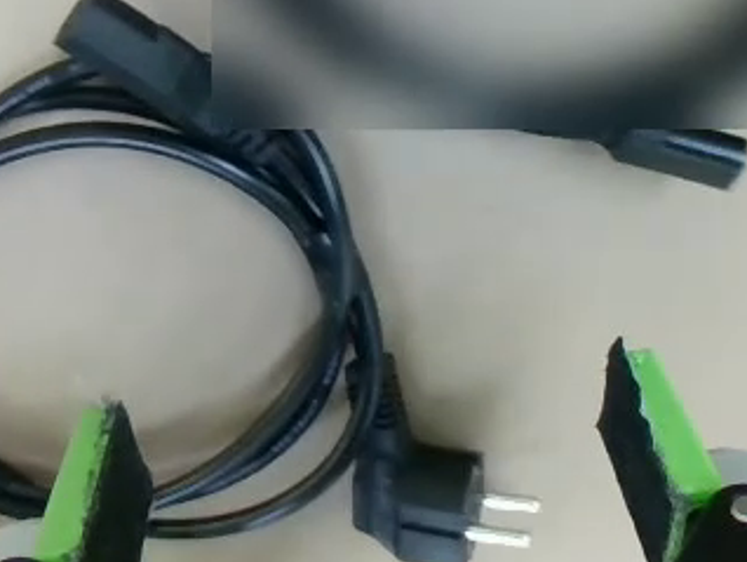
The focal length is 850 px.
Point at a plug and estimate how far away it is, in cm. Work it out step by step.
Pixel: (421, 497)
Endpoints: (372, 537), (458, 450)
Size in the image = √((458 − 372)² + (537 − 450)²) = 122 px
Actual size ≈ 3.6 cm
Depth = focal length × actual size / size in the image = 850 × 3.6 / 122 = 25.1 cm
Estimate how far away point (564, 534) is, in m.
0.267
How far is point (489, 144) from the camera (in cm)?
22.8
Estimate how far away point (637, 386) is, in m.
0.130
